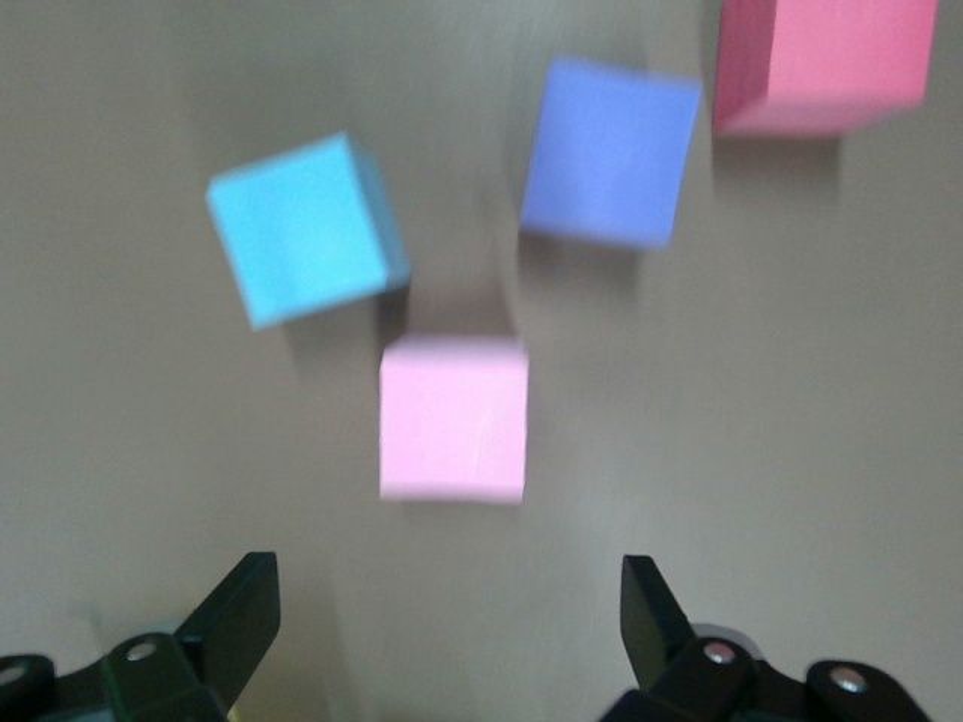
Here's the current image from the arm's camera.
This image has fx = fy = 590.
Is the light blue cube at pixel (306, 226) to the gripper's left or to its right? -> left
If the end effector travels 16 centimeters straight along where it's pointed, does it stop short of the light blue cube at pixel (306, 226)? Write 1 for yes and 0 for no. -> 0
Is the pink cube at pixel (450, 418) within a radius of 5 centimeters around the gripper fingertips? Write 1 for yes and 0 for no. -> 0
Find the left/right offset of the red cube at pixel (820, 59) relative to the tips of the gripper. Measure in cm. Use signs: + is right. -> 13.8
Along the tool's pointing axis, how far past the tip is the red cube at pixel (820, 59)? Measure in cm. -> 7.2
For alignment with the purple cube at pixel (611, 152), what lateral step should the arm take? Measure in cm. Positive means right. -> 5.9
What forward distance along the tool axis separates the fingertips from the purple cube at pixel (611, 152)? Measure in cm. -> 7.7
